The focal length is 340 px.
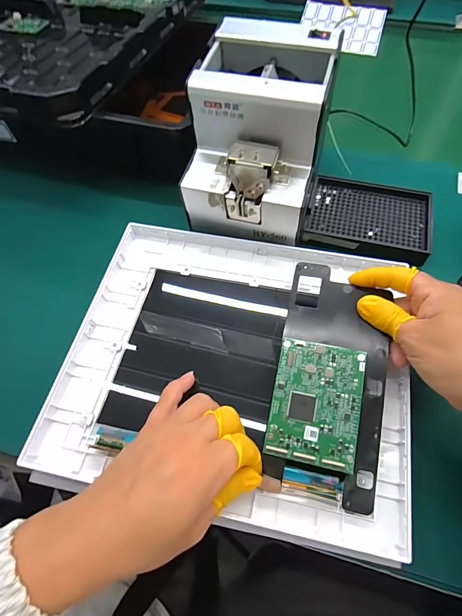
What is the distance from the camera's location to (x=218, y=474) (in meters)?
0.224

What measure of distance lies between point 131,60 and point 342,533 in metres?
0.540

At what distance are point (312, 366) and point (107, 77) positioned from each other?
1.278 ft

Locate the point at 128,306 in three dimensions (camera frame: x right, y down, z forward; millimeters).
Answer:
(-105, -2, 358)

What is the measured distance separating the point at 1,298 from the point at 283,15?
718 mm

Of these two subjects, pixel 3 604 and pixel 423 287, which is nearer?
pixel 3 604

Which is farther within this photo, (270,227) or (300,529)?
(270,227)

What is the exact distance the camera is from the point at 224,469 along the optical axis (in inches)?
8.93

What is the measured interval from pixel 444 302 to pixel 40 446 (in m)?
0.346

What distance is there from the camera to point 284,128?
315 millimetres

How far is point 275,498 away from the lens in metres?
0.270

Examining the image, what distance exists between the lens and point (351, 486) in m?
0.259

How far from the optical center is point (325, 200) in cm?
40.4

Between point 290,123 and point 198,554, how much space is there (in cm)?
57.0

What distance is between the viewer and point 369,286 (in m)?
0.296

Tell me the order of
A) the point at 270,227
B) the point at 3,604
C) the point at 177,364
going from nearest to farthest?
the point at 3,604, the point at 270,227, the point at 177,364

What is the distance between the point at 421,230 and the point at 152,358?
7.637 feet

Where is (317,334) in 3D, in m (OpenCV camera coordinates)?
(0.077, 0.023, 0.297)

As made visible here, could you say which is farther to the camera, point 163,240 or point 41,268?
point 41,268

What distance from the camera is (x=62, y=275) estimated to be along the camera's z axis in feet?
1.995

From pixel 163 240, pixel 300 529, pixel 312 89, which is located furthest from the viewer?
pixel 163 240

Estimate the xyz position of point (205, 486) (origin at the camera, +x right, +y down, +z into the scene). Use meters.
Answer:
(-0.016, 0.113, 0.219)

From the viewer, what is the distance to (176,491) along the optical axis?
0.212 metres
